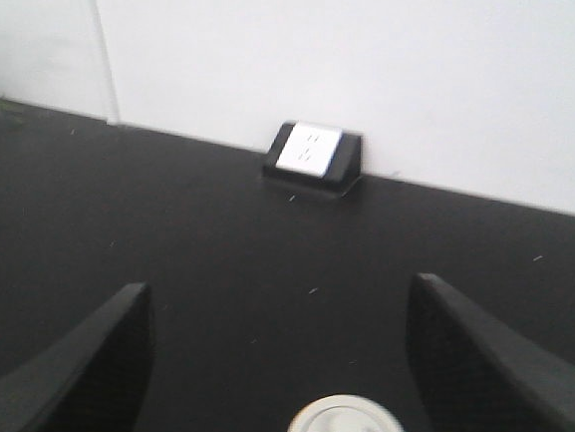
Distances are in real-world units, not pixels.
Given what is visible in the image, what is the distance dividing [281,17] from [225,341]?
50.7 centimetres

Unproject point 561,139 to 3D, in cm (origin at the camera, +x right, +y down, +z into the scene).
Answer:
(36.3, -10.2, 66.3)

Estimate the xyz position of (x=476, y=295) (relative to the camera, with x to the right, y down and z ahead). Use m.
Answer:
(0.215, 0.090, 0.574)

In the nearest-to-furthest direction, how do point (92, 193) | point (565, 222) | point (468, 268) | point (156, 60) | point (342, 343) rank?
point (342, 343) < point (468, 268) < point (565, 222) < point (92, 193) < point (156, 60)

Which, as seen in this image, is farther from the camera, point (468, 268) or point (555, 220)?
point (555, 220)

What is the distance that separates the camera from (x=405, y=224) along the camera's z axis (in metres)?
0.698

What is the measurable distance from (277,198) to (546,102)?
393 millimetres

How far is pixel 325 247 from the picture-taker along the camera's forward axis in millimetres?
662

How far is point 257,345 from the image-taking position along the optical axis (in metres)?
0.524

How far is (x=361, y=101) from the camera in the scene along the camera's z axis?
773 millimetres

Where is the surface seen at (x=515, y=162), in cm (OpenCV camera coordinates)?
(32.3, -7.7, 70.7)

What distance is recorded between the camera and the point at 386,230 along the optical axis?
68.8 cm

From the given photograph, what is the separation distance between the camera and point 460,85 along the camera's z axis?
68.7cm

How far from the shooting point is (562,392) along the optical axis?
0.242 feet

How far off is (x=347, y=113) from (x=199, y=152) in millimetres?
301

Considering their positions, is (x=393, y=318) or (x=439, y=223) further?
(x=439, y=223)

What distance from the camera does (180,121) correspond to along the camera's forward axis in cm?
99.2

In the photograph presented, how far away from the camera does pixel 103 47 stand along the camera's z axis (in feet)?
3.262

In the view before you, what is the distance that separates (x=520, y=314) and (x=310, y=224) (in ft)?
0.939

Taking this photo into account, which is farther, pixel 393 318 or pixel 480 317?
pixel 393 318

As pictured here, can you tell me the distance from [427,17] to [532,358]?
2.170ft

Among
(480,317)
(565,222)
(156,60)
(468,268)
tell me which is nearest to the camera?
(480,317)

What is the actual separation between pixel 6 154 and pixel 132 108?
258 millimetres
